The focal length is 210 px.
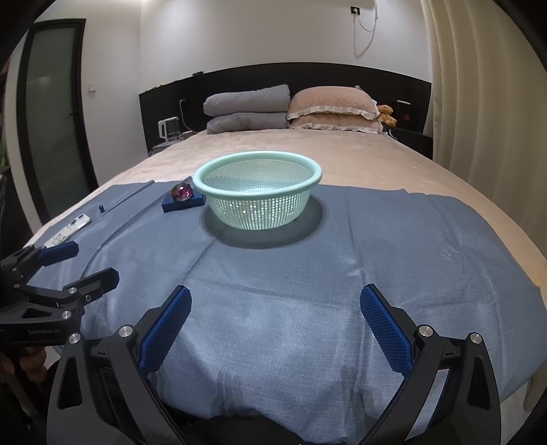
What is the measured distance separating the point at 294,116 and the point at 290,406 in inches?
59.33

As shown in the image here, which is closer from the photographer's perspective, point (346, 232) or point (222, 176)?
point (346, 232)

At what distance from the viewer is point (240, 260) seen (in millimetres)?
256

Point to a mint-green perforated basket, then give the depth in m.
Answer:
(253,178), 0.416 m

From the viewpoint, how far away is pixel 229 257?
259 millimetres

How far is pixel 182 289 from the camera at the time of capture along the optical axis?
3.71 inches

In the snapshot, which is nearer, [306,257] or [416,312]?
[416,312]

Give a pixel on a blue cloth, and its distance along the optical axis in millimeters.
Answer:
(376, 246), 257 millimeters

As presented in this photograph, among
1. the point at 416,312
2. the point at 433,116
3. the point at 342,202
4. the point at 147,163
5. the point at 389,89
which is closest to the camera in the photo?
the point at 416,312

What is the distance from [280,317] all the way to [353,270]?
0.101m

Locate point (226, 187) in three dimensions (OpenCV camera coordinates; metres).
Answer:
(-0.090, -0.078, 0.391)

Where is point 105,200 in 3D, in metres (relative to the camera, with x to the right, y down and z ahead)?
(-0.499, -0.081, 0.469)

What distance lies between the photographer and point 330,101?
1207mm

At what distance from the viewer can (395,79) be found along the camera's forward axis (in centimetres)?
124.0

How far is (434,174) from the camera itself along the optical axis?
524mm

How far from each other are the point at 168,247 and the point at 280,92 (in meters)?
1.364

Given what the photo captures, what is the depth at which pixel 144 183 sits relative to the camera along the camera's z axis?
53.4 cm

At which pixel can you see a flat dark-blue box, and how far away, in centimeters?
[171,205], 37.3 centimeters

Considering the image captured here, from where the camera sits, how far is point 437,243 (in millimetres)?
246

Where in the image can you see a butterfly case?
[70, 228]

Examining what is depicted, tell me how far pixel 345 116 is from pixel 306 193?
4.154ft
